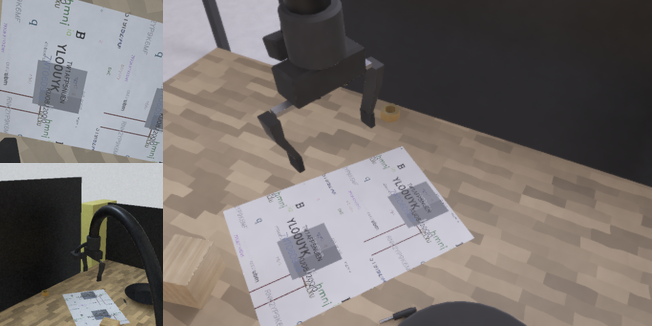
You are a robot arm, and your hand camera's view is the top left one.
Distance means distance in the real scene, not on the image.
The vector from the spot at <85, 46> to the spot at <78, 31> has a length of 21 mm.
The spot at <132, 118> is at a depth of 254 mm.
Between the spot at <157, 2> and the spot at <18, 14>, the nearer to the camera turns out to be the spot at <157, 2>.
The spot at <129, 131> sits 261 mm from the camera.
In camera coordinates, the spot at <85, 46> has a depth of 237 mm.
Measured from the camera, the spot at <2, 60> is 260 mm away.
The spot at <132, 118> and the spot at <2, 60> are 201 mm apart.
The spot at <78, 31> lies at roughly 233 mm from the camera.
